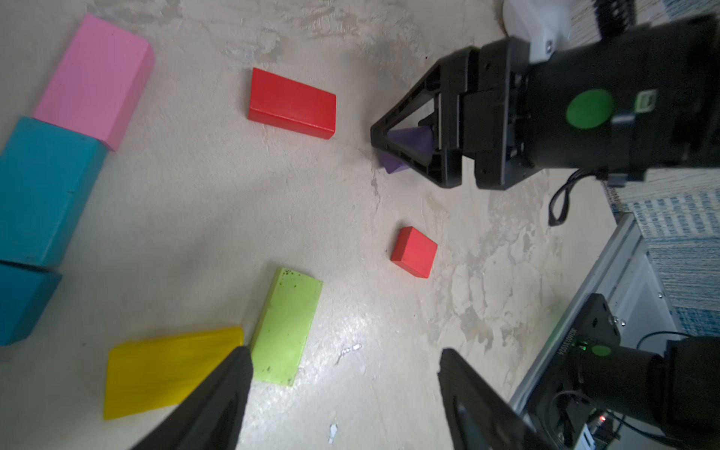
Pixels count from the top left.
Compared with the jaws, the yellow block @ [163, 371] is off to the left.
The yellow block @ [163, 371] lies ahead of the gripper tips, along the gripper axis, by 1.7 cm.
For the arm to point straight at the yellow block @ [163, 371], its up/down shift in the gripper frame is 3.1 cm down.
